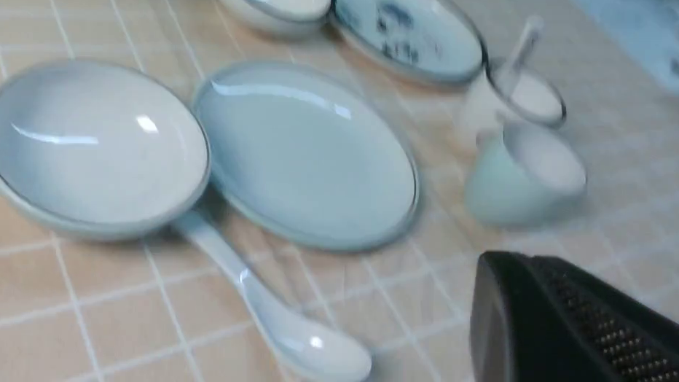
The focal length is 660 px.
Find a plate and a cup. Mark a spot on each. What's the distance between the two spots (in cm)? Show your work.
Plate: pixel (315, 168), depth ≈ 47.6 cm
Cup: pixel (528, 178), depth ≈ 46.4 cm
Offset across the image ≈ 14.9 cm
Depth offset = 47.6 − 46.4 = 1.2 cm
Distance = √(offset across the image² + depth offset²) = √(14.9² + 1.2²) = 14.9 cm
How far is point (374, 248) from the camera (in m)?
0.452
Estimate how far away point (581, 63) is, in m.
0.798
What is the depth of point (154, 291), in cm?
36.7
